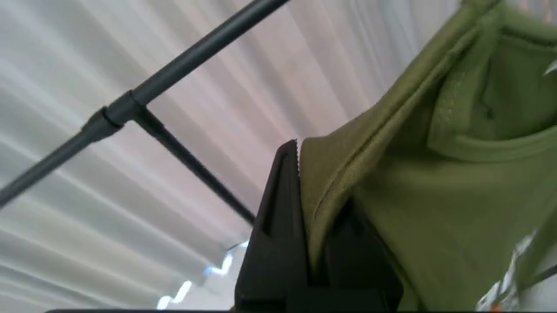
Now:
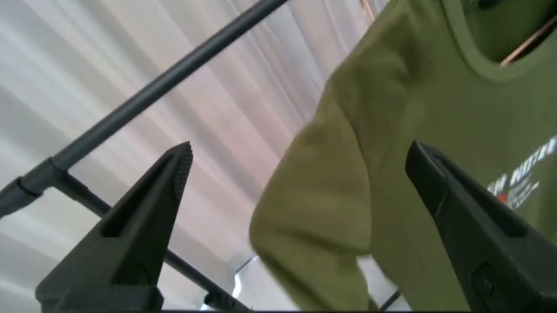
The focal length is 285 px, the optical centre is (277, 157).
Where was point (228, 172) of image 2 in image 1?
[290, 120]
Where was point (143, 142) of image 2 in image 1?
[211, 79]
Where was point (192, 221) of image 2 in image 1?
[250, 163]
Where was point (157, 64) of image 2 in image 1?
out of view
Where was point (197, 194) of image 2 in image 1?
[258, 138]
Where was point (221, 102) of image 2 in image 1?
[294, 43]
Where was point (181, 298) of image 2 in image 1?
[232, 230]
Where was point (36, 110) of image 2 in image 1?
[117, 38]
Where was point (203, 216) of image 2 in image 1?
[260, 159]
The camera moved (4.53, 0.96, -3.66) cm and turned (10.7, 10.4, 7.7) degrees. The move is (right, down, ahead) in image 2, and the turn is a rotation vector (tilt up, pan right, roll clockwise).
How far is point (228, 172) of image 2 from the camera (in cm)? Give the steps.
In image 1: (290, 120)
Lens distortion: small
Corrected for the turn = (290, 120) rotated by (-10.7, -10.4, -7.7) degrees = (237, 175)
Disparity in x = 237 - 228 = 9 px, too small to triangulate
Estimated depth ~ 126.9 cm
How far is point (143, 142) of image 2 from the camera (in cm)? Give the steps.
In image 1: (211, 79)
Lens distortion: small
Corrected for the turn = (211, 79) rotated by (-10.7, -10.4, -7.7) degrees = (150, 144)
Disparity in x = 150 - 143 = 7 px, too small to triangulate
Estimated depth ~ 103.9 cm
